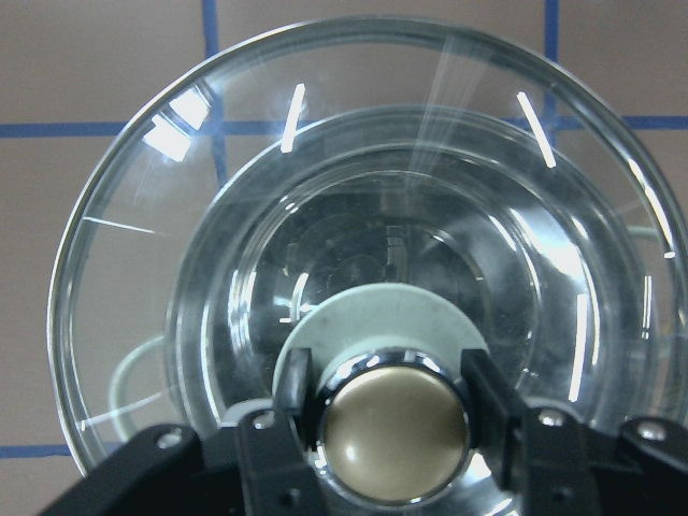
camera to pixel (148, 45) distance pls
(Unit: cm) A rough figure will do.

34 centimetres

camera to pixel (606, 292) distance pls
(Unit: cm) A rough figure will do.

20 centimetres

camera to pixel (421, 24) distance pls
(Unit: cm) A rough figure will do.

18 centimetres

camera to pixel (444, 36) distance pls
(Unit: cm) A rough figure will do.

18 centimetres

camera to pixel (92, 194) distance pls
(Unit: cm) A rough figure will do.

18 centimetres

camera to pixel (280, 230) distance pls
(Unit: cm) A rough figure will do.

20 centimetres

